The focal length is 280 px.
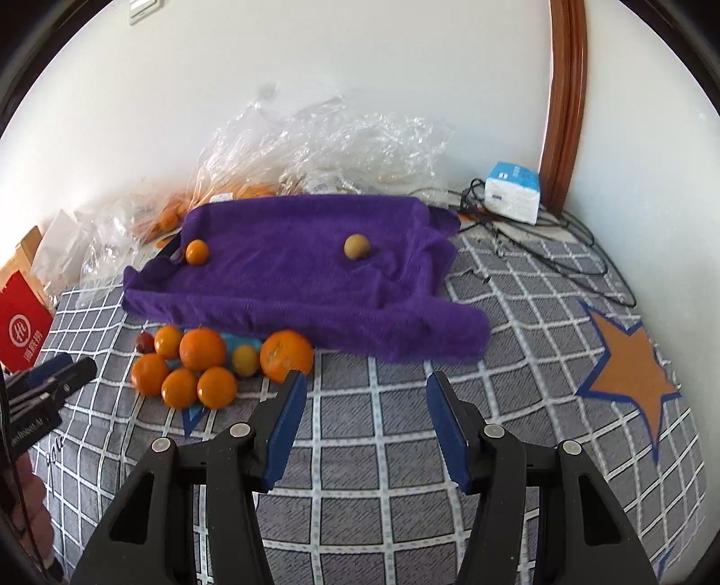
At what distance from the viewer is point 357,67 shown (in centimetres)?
33.7

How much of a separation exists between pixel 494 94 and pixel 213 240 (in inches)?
21.60

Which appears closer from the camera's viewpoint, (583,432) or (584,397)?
(583,432)

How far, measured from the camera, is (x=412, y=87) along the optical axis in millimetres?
364

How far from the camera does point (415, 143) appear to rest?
34.3cm

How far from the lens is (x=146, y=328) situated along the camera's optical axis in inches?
9.50

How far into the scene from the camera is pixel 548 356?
0.20 meters

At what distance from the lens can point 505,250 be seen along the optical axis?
0.31 meters

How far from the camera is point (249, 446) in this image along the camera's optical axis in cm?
7.0

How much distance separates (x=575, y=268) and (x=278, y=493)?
0.41 metres

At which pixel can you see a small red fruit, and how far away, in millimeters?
(145,342), 210 millimeters

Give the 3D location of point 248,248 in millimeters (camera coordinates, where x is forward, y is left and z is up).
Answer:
(325, 149, 74)

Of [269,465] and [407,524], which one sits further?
[407,524]

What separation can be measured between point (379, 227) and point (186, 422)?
30.1 centimetres

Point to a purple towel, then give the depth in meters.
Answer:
(297, 275), 0.284 meters

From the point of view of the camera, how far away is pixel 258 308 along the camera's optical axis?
0.21 m

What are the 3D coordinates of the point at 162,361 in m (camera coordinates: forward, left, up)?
(0.195, 0.180, -0.049)

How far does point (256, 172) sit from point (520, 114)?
0.51 m

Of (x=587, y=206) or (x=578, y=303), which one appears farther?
(x=587, y=206)
